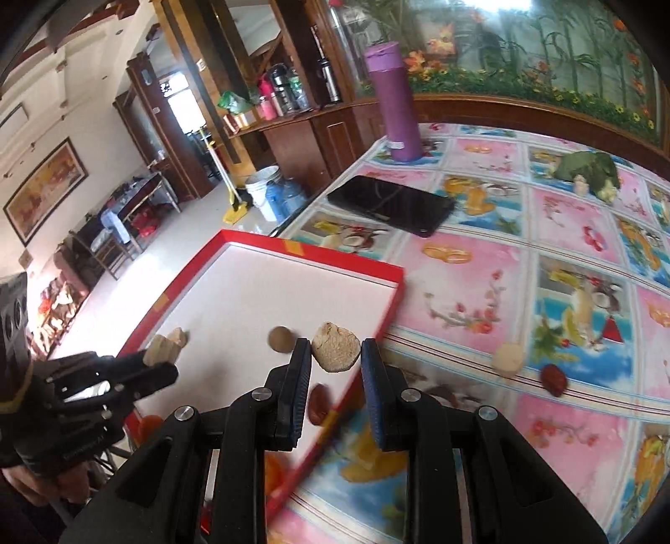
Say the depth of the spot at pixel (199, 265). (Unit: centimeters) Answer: It's roughly 31.4 centimeters from the lens.
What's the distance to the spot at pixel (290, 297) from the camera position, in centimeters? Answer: I'd say 25.3 centimeters.
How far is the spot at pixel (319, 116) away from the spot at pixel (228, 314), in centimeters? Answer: About 134.3 centimeters.
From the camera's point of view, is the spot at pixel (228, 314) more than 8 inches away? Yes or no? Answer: yes
